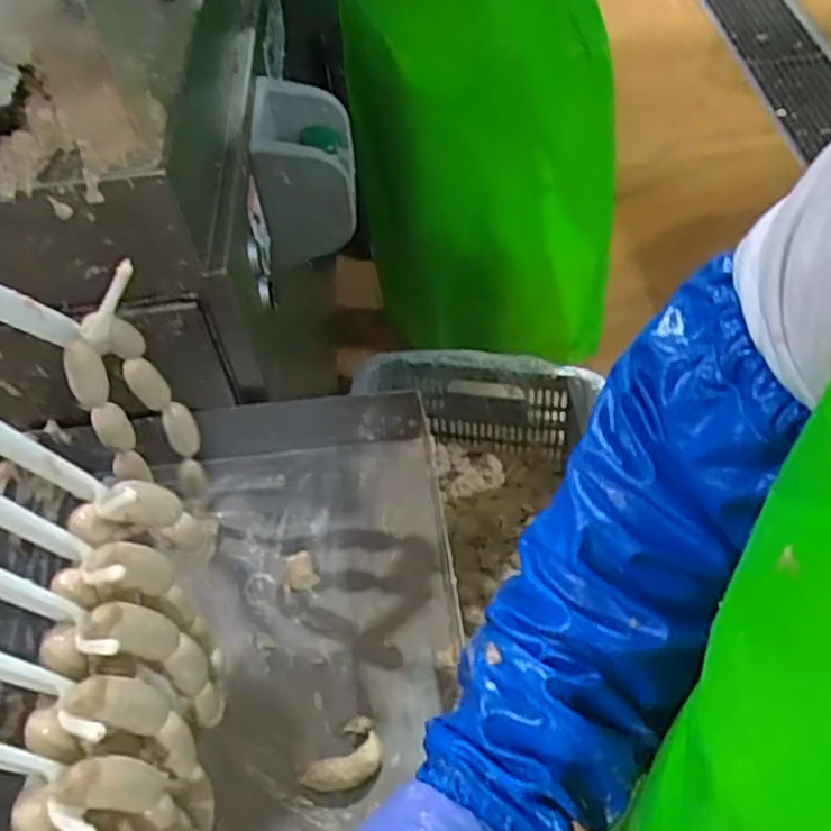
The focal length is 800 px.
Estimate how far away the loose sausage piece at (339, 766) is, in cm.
64.1
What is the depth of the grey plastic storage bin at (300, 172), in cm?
91.1
